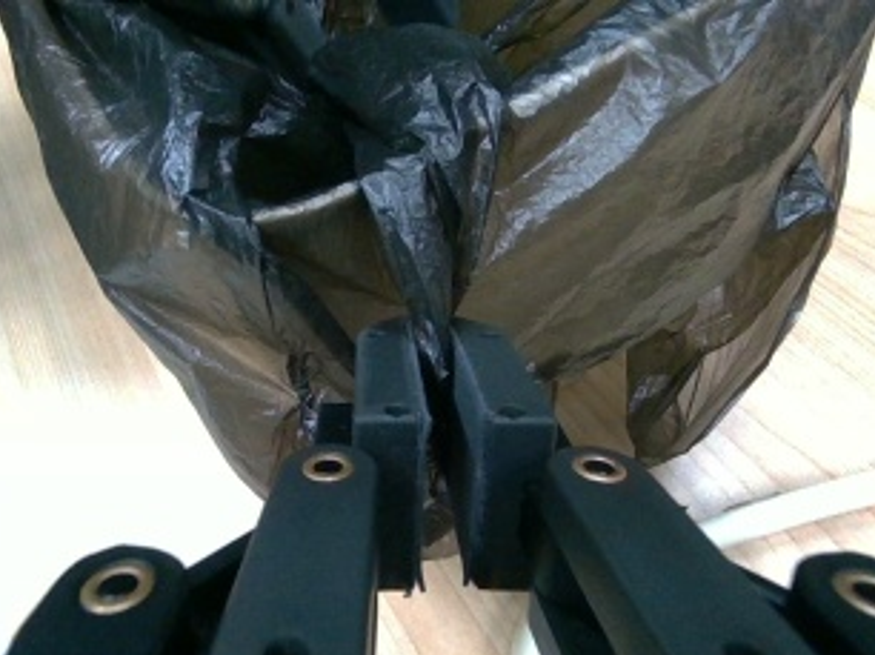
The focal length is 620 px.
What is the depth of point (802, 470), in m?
0.195
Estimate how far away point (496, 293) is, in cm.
9.8
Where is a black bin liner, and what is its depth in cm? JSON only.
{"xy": [553, 173], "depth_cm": 8.9}
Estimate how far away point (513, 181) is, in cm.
8.8
